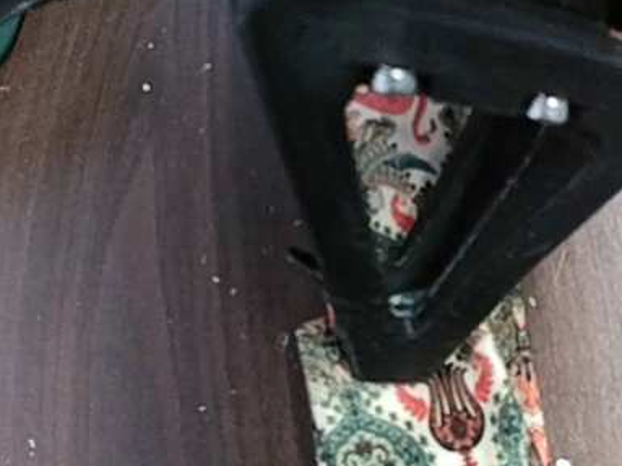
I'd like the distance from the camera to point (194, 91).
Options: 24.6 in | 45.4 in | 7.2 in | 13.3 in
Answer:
7.2 in
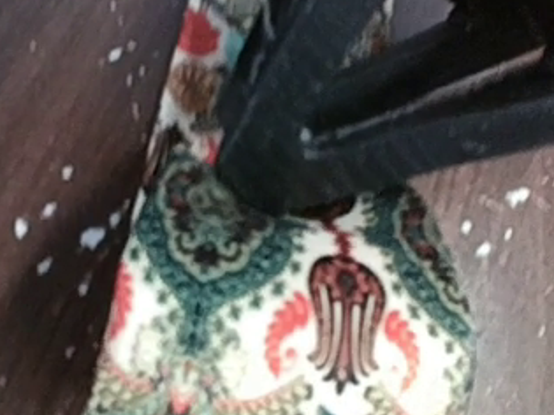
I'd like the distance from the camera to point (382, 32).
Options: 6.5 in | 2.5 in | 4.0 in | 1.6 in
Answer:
6.5 in
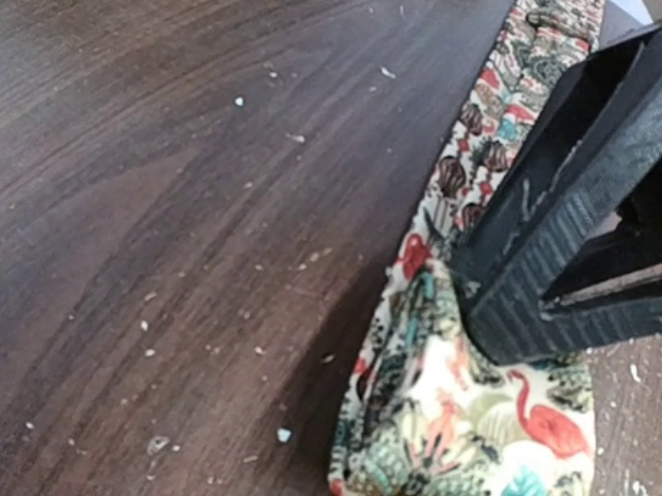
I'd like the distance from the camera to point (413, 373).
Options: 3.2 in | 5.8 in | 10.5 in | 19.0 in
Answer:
3.2 in
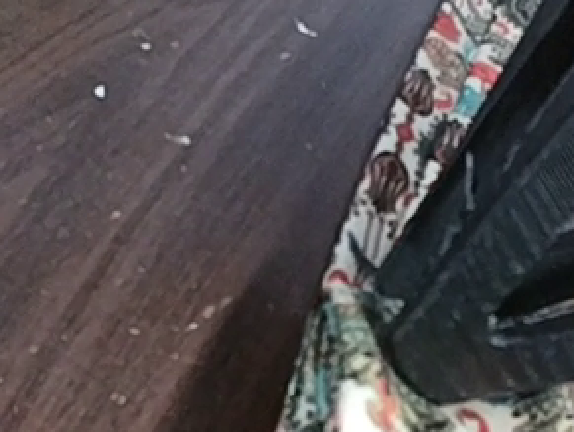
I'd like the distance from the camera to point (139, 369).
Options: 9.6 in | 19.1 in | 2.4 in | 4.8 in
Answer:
4.8 in
